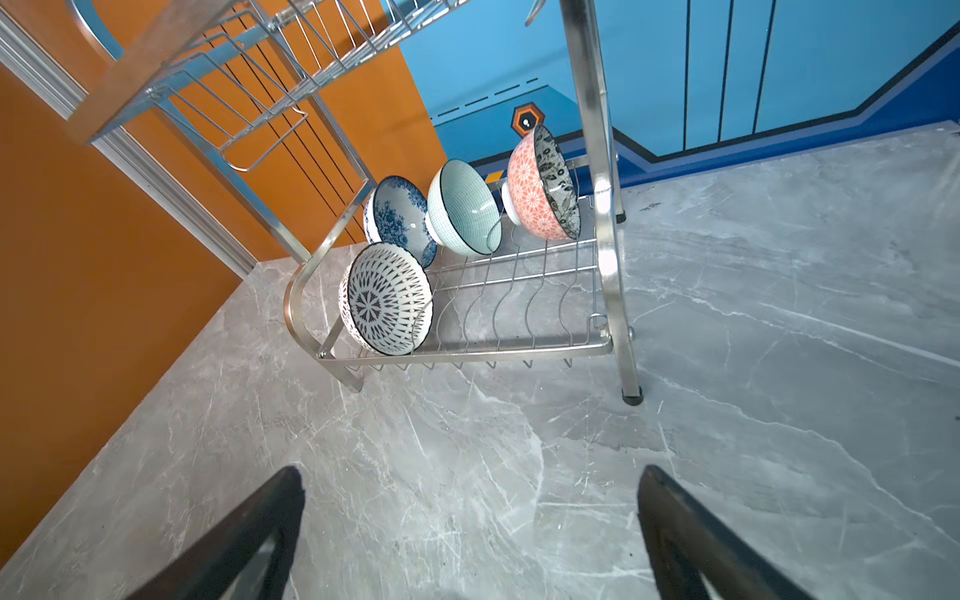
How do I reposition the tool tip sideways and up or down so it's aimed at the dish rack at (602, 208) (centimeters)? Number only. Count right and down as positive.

[+8.2, -3.8]

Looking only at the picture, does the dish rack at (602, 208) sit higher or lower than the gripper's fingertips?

higher

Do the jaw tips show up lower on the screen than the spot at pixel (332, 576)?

no

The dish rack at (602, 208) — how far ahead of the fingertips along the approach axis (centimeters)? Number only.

15.0

